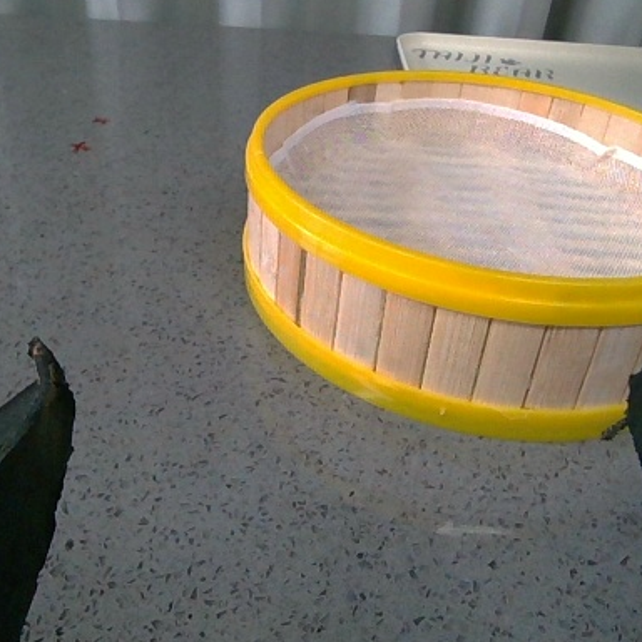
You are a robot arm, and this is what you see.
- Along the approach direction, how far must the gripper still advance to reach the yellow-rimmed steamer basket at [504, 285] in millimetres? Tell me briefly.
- 96 mm or so.
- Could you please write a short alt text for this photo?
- A round, yellow-rimmed wooden basket with a mesh base sits on a speckled grey countertop.
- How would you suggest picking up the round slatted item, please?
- Grip its rim gently and keep it level.
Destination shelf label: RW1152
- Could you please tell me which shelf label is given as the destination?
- RW1152
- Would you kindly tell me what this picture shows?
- A gripper is positioned near a round wooden-slatted basket with yellow bands on a speckled grey surface, with a pale lettered tray behind it.
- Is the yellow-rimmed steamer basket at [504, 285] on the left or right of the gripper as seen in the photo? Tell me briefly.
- Right!
